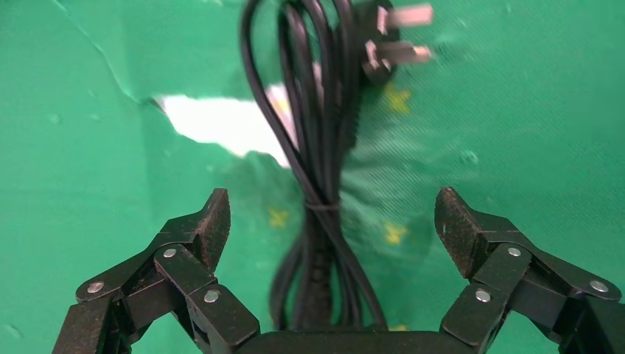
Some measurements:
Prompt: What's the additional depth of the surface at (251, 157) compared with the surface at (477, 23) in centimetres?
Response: by 3.7 centimetres

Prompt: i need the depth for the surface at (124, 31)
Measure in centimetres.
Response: Estimated at 19.4 centimetres.

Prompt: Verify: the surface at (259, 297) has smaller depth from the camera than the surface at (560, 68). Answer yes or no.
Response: no

